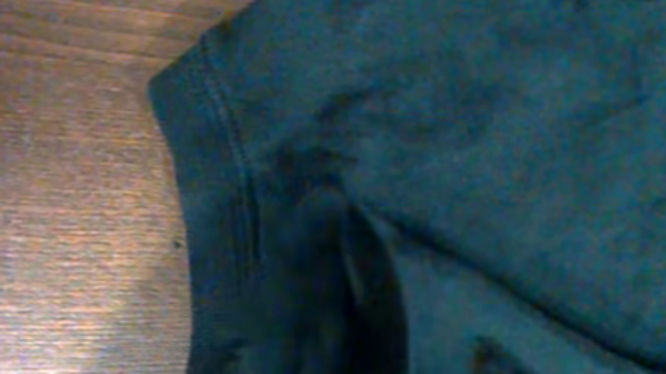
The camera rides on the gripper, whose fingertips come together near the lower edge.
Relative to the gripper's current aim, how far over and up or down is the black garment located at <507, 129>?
Right: 48 millimeters, up: 17 millimeters.
